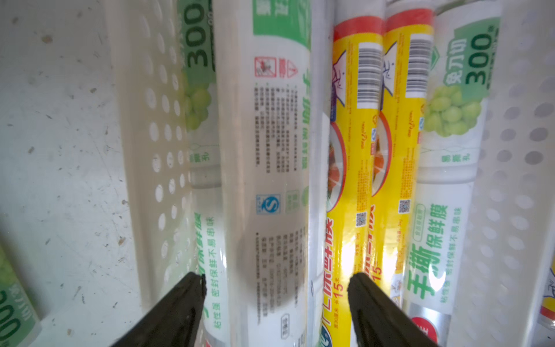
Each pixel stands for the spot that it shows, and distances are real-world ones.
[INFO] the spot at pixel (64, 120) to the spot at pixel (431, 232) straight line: 11.9 inches
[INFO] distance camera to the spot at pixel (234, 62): 3.1 inches
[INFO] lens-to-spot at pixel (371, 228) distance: 6.3 inches
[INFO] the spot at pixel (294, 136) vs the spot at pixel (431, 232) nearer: the spot at pixel (294, 136)
